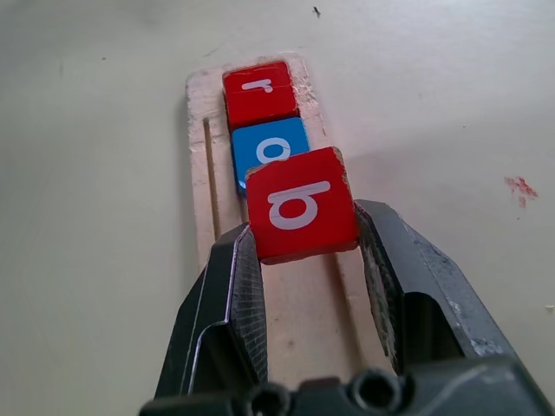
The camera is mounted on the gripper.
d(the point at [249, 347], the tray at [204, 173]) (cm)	9.1
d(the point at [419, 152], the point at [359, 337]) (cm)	8.4
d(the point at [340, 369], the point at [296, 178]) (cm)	6.5
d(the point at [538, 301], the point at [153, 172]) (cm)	16.0
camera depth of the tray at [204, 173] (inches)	5.7
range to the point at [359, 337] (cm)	11.6
